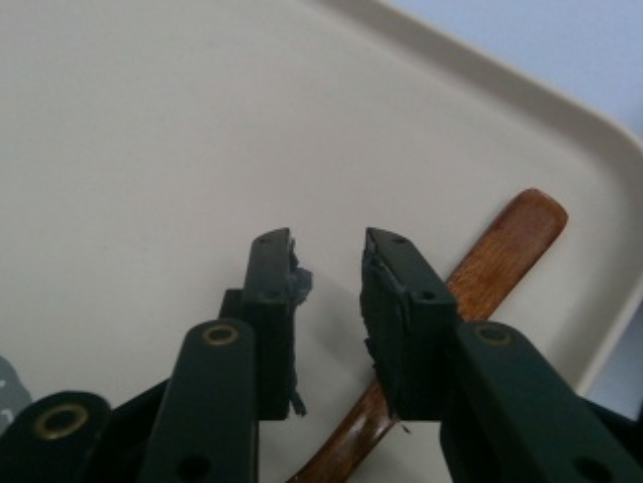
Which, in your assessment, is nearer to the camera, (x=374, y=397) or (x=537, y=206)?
(x=374, y=397)

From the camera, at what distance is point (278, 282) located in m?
0.080

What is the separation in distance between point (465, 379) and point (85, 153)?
141mm

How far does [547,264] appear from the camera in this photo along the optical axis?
13.4 cm

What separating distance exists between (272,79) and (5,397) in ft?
0.436

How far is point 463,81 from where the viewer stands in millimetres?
159

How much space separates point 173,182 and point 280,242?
65 mm

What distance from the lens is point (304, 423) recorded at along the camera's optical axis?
113 millimetres

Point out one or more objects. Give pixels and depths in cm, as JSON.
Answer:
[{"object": "wooden spoon", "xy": [509, 246], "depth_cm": 12.9}, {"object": "tray", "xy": [629, 168], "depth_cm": 14.0}]

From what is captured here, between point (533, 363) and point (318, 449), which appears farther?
point (318, 449)

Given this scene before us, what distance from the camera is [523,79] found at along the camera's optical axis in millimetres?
148

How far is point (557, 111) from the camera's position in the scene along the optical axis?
147mm

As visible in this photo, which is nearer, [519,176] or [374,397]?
[374,397]

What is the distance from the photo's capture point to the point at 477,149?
0.491ft

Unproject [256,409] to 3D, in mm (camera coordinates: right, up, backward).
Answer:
(-9, -23, -59)

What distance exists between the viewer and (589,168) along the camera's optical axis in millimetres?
146

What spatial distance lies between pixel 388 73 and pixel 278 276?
11.1cm

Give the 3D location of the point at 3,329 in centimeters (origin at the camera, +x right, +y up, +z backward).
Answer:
(-9.4, -2.6, -12.1)
